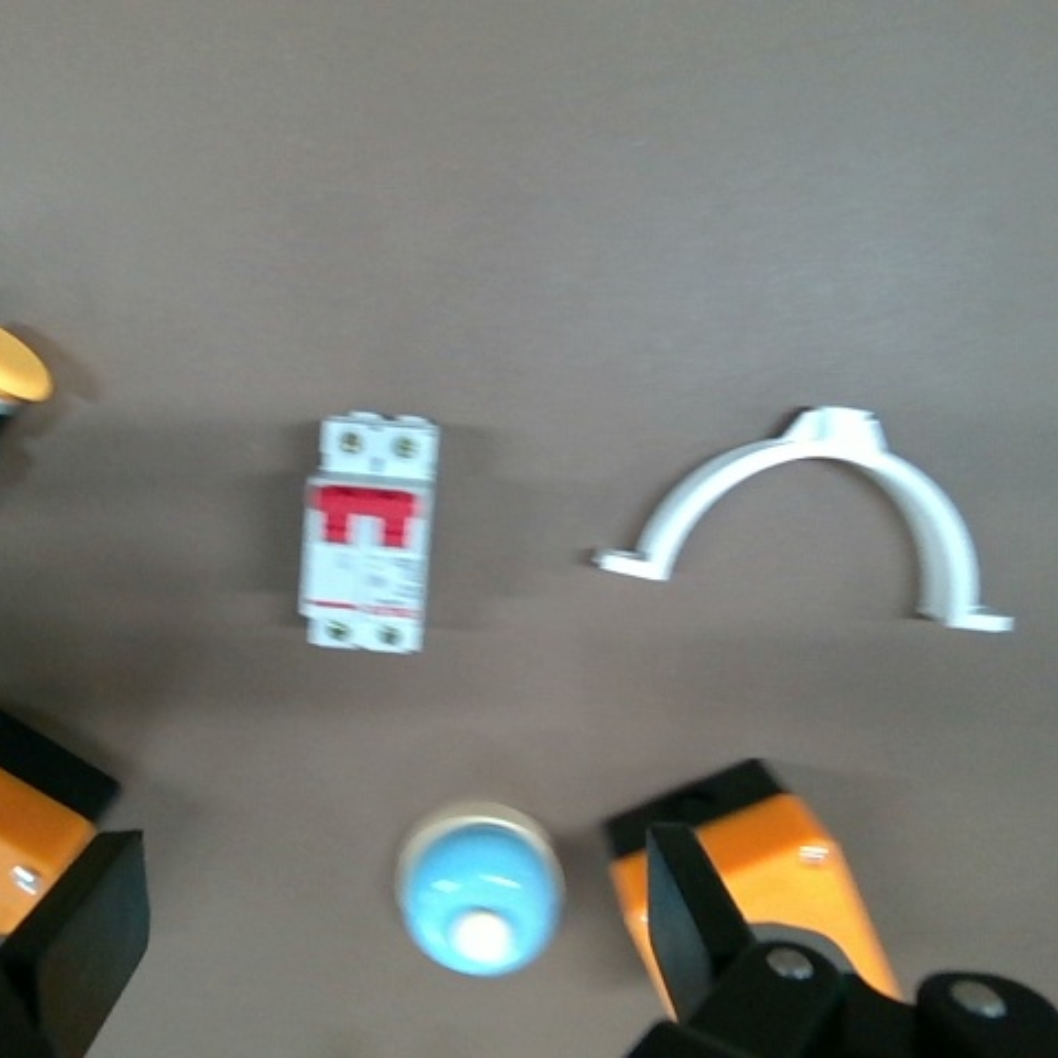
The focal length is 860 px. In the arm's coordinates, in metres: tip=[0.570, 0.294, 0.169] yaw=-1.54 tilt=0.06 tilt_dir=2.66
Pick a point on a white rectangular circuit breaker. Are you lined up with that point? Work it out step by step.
White rectangular circuit breaker: pixel (371, 490)
Where the gripper would land: (433, 611)
Offset right in the picture ~ -0.015 m
Offset up in the picture ~ 0.055 m
Picture right, in the arm's axes = (cos(yaw), sin(yaw)) = (cos(-1.54), sin(-1.54)) = (0.031, -1.000)
Picture up, in the arm's axes = (-sin(yaw), cos(yaw)) = (1.000, 0.031)
Move = offset right * picture right + offset up * picture up = -0.015 * (0.031, -1.000) + 0.055 * (1.000, 0.031) = (0.055, 0.017) m
New position = tip + move = (0.570, 0.294) + (0.055, 0.017) = (0.625, 0.311) m
Length of the move = sqrt(0.055**2 + 0.017**2) = 0.058 m
Lined up (within 0.02 m)? 0.058 >= 0.02, so no
